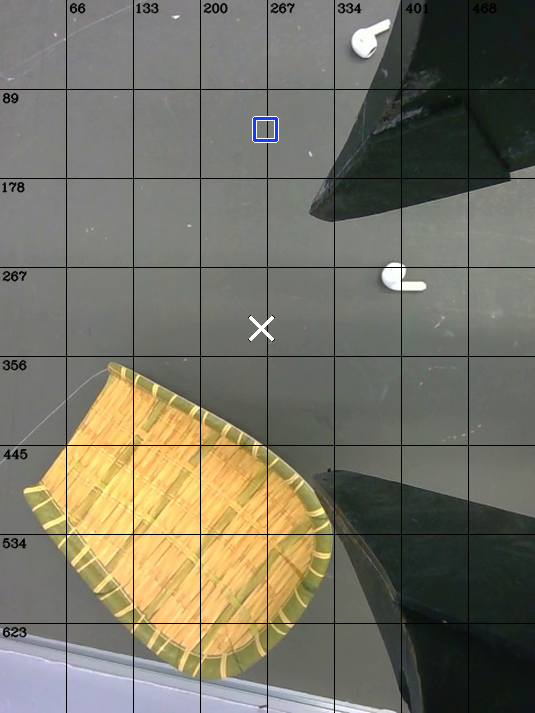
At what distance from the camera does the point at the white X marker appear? approximately 33.0 cm
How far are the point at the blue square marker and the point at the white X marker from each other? approximately 15.1 cm
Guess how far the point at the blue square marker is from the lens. approximately 33.0 cm
